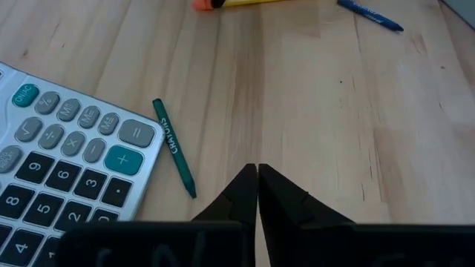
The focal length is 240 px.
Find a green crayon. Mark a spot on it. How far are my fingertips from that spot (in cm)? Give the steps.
Where the fingertips would meet: pixel (261, 177), depth ≈ 11.0 cm
Green crayon: pixel (174, 147), depth ≈ 18.7 cm
Forward = object depth - fingertip depth = 18.7 - 11.0 = 7.7 cm
Right of the fingertips ≈ -6.0 cm
Down from the fingertips ≈ -1.0 cm
Straight-line distance = √(forward² + right² + down²) = √(7.7² + (-6.0)² + (-1.0)²) = 9.8 cm
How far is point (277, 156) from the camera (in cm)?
20.6
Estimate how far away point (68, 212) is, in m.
0.148
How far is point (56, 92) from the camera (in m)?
0.172
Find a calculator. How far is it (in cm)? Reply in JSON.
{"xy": [67, 163], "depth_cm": 15.7}
